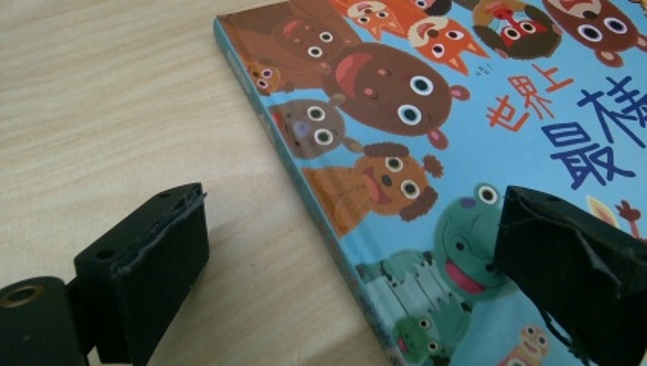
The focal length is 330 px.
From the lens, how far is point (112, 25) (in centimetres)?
13.5

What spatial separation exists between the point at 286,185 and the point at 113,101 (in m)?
0.07

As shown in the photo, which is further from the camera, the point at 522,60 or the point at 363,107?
the point at 522,60

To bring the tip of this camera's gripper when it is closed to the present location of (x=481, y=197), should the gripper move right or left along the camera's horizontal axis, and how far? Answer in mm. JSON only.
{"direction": "right", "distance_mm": 38}

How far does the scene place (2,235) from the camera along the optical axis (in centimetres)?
9.4

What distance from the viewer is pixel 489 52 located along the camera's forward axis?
13.3 cm

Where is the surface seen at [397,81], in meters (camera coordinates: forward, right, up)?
(0.116, 0.026, 0.036)

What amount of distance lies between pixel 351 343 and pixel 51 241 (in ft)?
0.30

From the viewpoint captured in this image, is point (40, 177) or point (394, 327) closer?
point (394, 327)

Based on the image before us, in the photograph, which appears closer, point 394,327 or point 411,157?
point 394,327

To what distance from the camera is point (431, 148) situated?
0.343ft

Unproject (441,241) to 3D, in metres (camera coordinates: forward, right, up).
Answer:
(0.091, 0.033, -0.016)

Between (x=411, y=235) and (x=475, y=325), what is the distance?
27 millimetres

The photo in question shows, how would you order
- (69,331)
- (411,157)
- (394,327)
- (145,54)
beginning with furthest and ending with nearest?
(145,54) → (411,157) → (394,327) → (69,331)

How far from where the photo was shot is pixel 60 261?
9.3cm

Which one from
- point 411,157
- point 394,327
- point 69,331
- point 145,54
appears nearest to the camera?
point 69,331

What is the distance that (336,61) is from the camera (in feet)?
0.38

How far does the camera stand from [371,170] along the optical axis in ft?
0.32

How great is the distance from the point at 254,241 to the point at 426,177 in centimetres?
5.6

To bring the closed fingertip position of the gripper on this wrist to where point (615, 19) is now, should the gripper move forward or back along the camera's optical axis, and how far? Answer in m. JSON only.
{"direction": "forward", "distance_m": 0.049}

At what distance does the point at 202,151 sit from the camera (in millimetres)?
115

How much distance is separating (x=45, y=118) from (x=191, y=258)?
82 millimetres

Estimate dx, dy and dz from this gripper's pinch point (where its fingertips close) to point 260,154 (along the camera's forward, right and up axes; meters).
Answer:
(0.004, -0.032, 0.017)

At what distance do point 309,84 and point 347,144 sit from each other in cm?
2.5

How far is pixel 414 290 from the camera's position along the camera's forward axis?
0.277 ft

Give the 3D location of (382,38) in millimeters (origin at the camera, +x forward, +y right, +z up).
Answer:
(126, 22, 55)

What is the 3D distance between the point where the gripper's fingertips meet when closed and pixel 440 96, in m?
0.05
